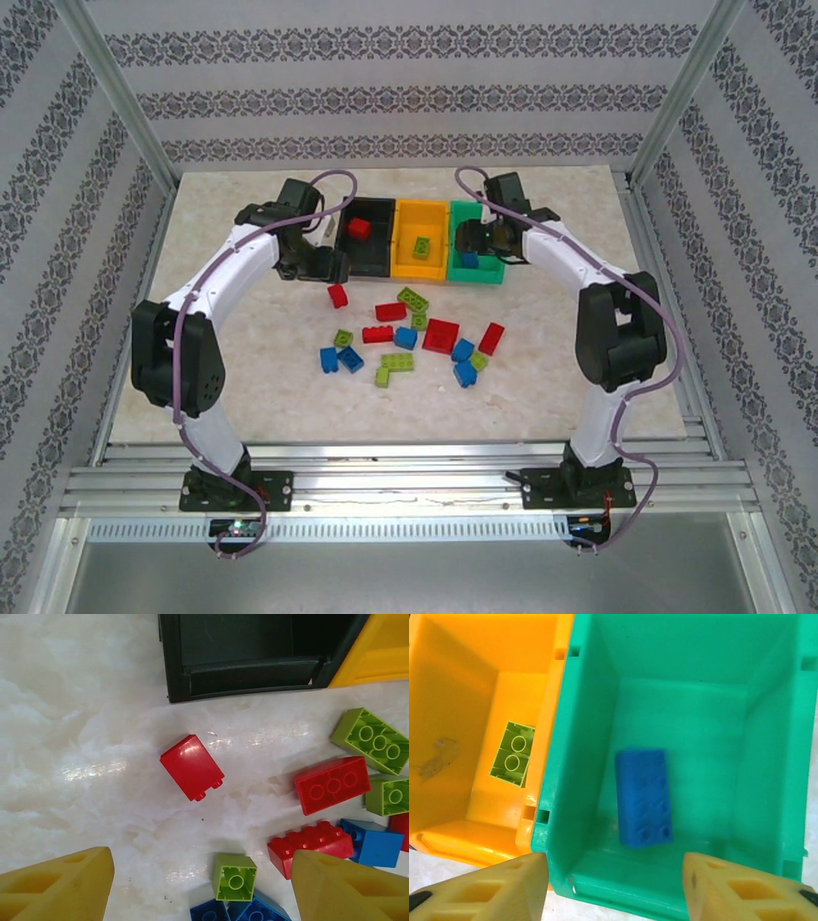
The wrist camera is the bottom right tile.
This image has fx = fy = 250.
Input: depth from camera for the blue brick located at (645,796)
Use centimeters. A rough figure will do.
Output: 17 cm.
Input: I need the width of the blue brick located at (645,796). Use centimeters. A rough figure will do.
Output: 4 cm.
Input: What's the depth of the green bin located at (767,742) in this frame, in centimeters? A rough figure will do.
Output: 13 cm.
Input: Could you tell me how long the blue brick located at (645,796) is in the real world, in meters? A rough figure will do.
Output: 0.06 m.
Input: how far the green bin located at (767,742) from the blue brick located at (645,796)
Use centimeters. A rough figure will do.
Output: 8 cm.
